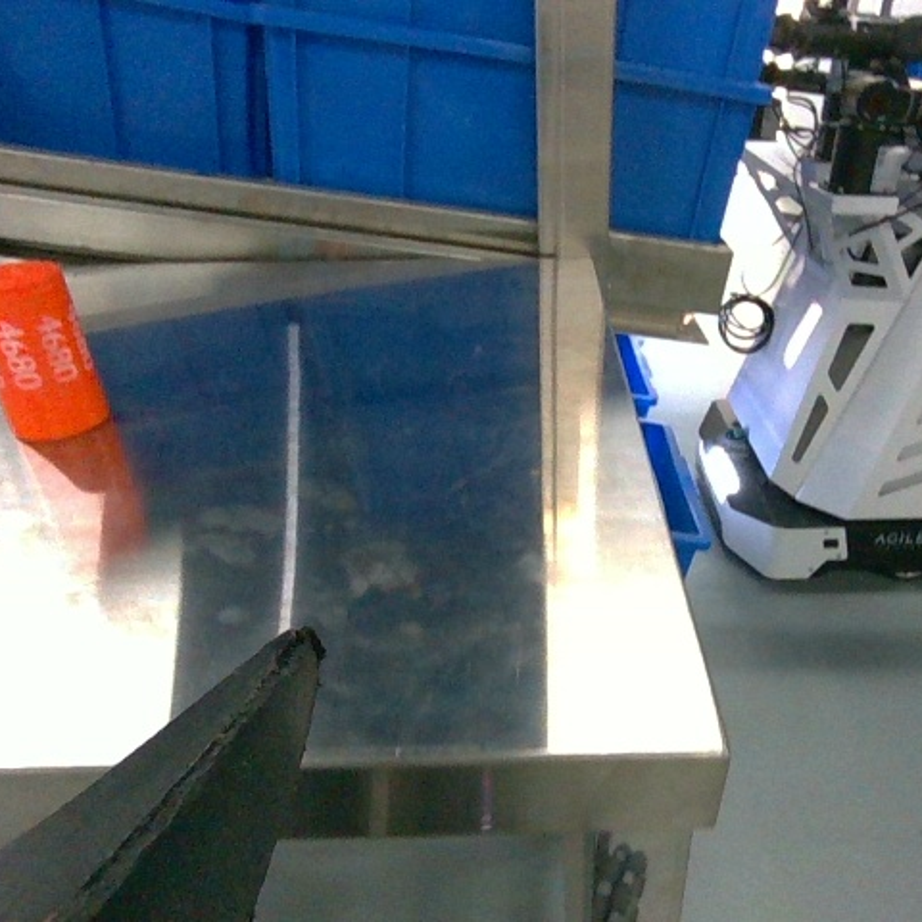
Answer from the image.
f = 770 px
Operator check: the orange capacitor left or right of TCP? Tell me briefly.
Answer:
To line up with the orange capacitor, the gripper must shift left.
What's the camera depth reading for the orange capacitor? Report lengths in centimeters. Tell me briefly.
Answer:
From the lens, the orange capacitor is about 36.9 cm away.
